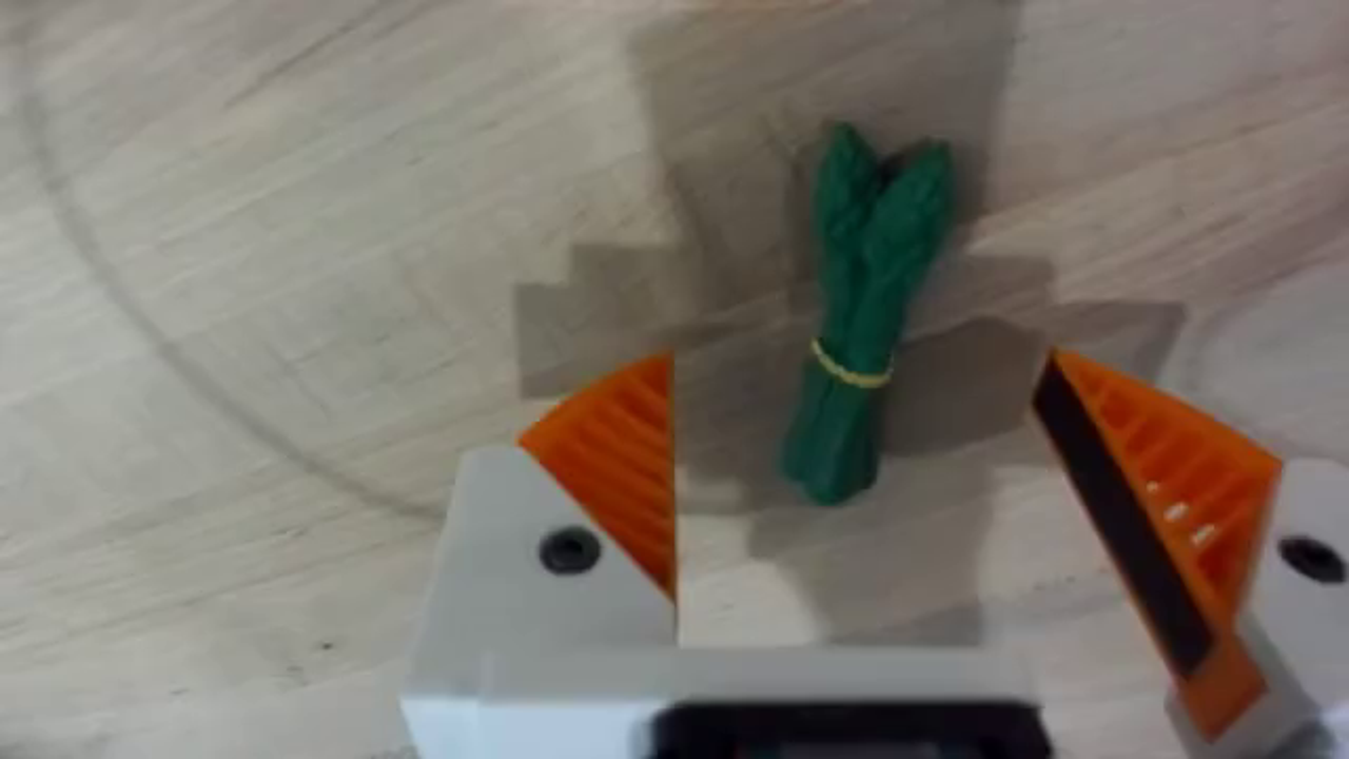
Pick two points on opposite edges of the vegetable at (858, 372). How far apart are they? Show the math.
True size ≈ 9.1 cm
Edge pixels: (840, 503), (890, 152)
Size in the image = √((890 − 840)² + (503 − 152)²) = 355 px
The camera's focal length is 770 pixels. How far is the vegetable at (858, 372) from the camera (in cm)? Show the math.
Depth = focal length × true size ÷ size in the image = 770 × 9.1 ÷ 355 = 19.7 cm
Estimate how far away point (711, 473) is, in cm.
22.6
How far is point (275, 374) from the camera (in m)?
0.210
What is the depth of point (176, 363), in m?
0.209
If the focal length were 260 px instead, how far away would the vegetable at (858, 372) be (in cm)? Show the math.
Depth = focal length × true size ÷ size in the image = 260 × 9.1 ÷ 355 = 6.7 cm
